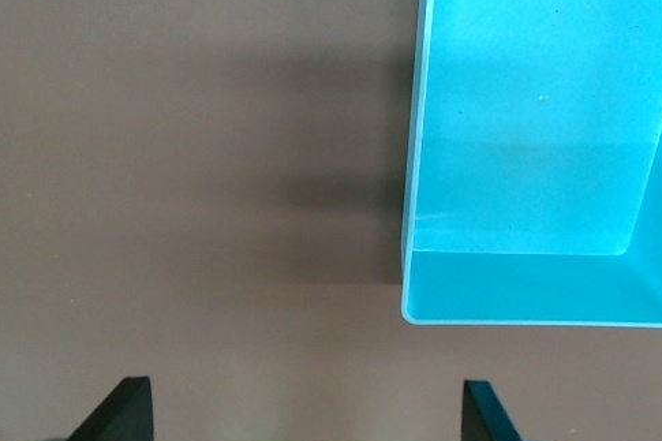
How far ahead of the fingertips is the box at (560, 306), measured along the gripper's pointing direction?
26.5 cm.
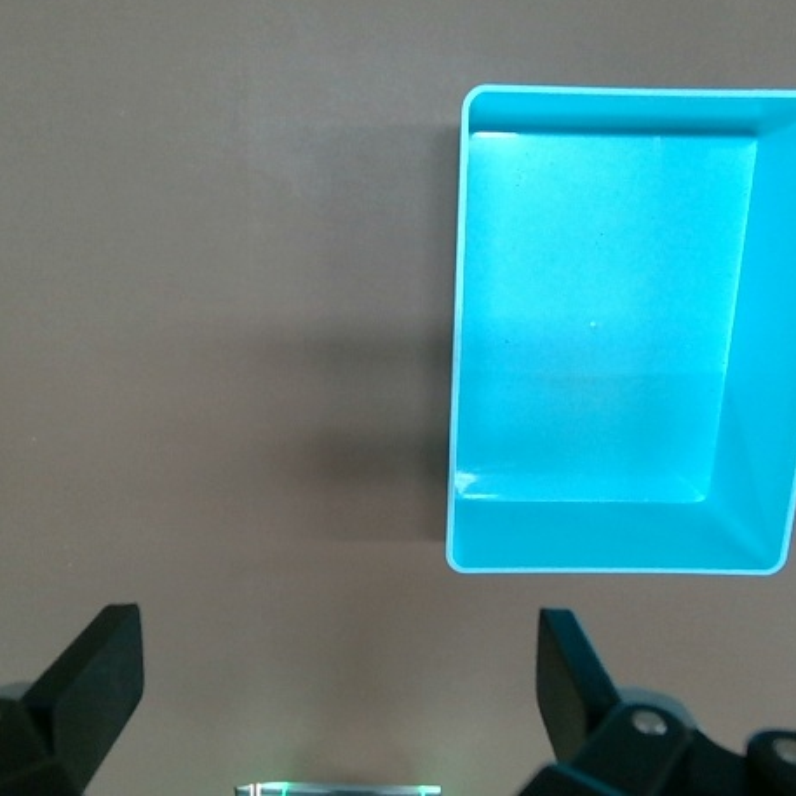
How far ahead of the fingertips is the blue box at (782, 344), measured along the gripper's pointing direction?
30.7 cm.
